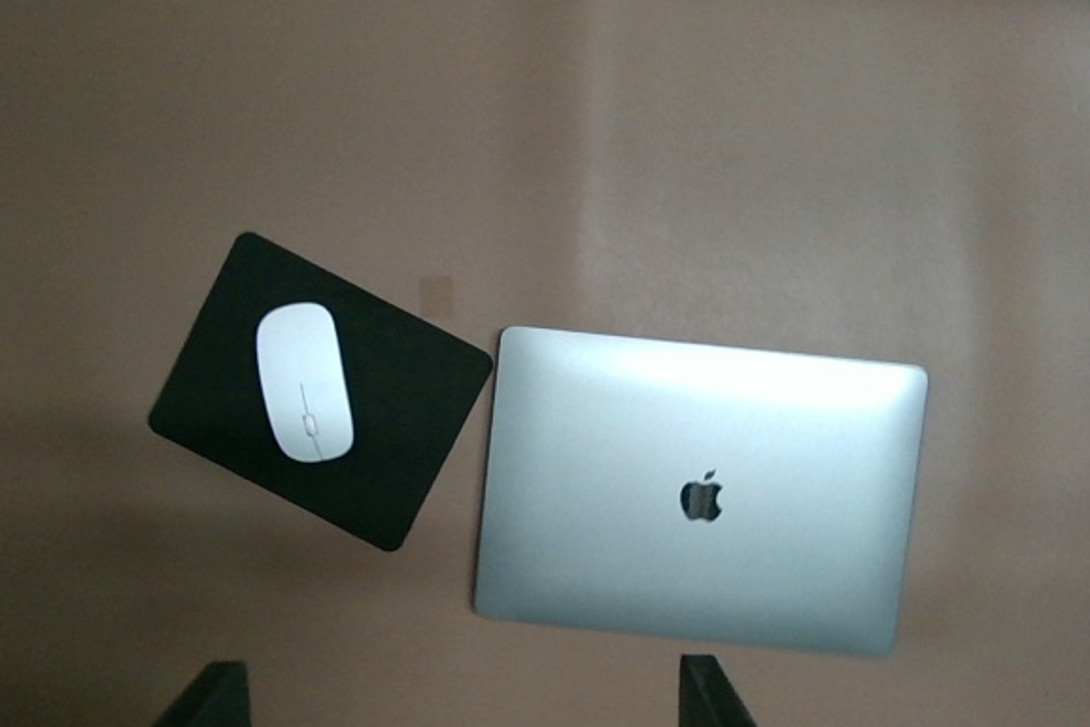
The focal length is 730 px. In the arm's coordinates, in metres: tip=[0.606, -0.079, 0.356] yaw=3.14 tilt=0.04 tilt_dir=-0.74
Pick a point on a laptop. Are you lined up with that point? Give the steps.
Laptop: pixel (682, 491)
Spot straight below the gripper: (514, 453)
Gap right in the picture ≈ 0.119 m
Gap up in the picture ≈ -0.030 m
Picture right, in the arm's axes = (cos(yaw), sin(yaw)) = (cos(3.14), sin(3.14)) = (-1.000, 0.002)
Picture up, in the arm's axes = (-sin(yaw), cos(yaw)) = (-0.002, -1.000)
Move = gap right × picture right + gap up × picture up = 0.119 × (-1.000, 0.002) + (-0.030) × (-0.002, -1.000) = (-0.119, 0.030) m
New position = tip + move = (0.606, -0.079) + (-0.119, 0.030) = (0.487, -0.049) m
Length of the move = √((-0.119)² + 0.030²) = 0.123 m
Lined up (within 0.02 m)? 0.123 ≥ 0.02, so no
